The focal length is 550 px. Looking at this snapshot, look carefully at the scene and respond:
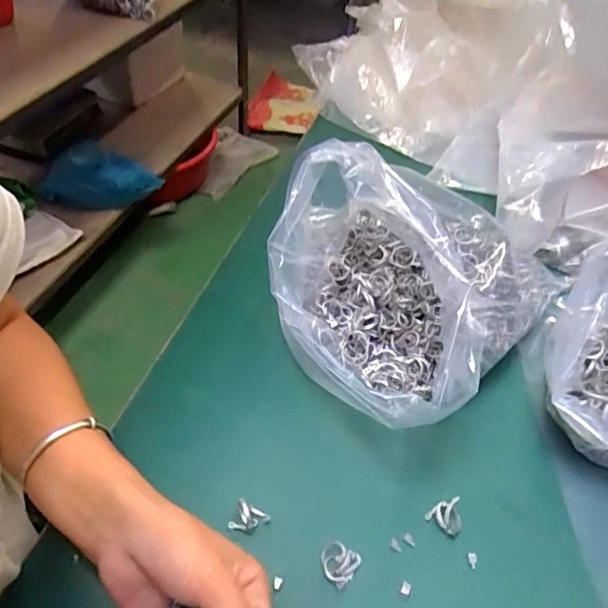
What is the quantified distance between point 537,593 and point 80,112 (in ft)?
5.661

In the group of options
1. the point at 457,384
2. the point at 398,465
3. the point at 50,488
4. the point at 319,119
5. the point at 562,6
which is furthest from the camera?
the point at 319,119

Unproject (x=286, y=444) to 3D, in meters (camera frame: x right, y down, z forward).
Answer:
(-0.014, 0.111, 0.437)

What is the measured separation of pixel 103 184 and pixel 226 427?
1.129 m

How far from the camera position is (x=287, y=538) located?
15.35 inches

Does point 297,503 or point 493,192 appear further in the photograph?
point 493,192

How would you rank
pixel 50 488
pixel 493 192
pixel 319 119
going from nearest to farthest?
pixel 50 488, pixel 493 192, pixel 319 119

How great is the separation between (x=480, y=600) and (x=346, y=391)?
166 mm

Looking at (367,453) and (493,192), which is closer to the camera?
(367,453)

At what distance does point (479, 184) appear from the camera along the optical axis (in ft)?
2.293

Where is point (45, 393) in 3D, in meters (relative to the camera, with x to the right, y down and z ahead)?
(-0.170, 0.059, 0.362)

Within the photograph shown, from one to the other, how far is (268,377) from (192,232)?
49.64 inches

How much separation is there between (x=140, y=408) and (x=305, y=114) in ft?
6.624

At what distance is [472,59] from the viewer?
0.762 metres

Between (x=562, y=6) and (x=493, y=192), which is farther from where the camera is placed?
(x=493, y=192)

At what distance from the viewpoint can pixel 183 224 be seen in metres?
1.658

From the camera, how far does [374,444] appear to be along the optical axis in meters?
0.440

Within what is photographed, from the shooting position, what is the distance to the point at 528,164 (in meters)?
0.591

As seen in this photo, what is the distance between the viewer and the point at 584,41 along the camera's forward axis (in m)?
0.637

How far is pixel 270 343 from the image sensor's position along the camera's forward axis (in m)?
0.480

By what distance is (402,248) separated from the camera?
0.519m

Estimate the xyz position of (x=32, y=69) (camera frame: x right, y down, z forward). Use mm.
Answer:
(-680, -587, 1377)

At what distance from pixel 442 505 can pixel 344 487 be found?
0.239 feet
